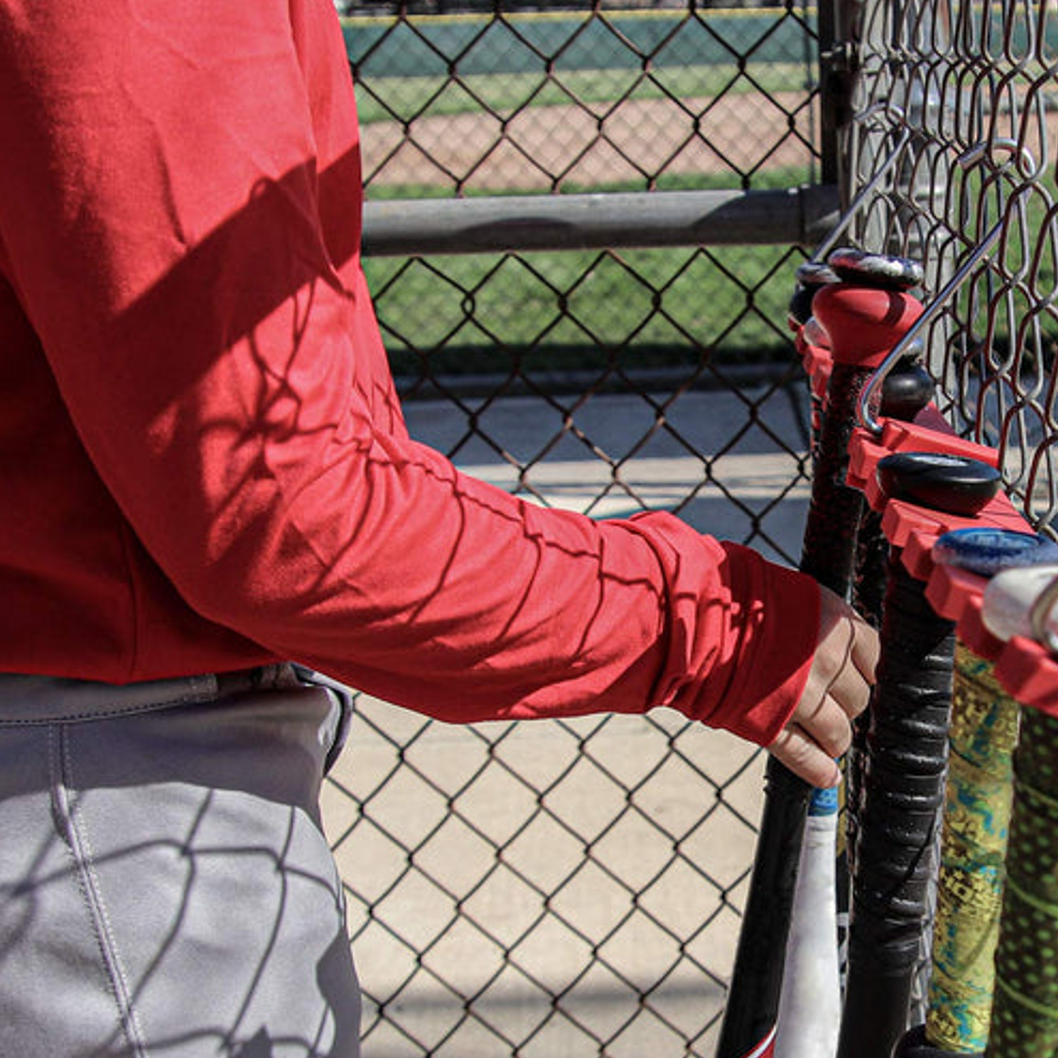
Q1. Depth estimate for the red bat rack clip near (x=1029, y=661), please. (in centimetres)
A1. Around 101.5 cm

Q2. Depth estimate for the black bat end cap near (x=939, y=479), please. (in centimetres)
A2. Around 114.3 cm

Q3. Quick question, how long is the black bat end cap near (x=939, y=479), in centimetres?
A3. Around 5.3 cm

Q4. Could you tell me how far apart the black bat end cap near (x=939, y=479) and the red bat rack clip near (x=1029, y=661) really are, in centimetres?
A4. Around 15.2 cm

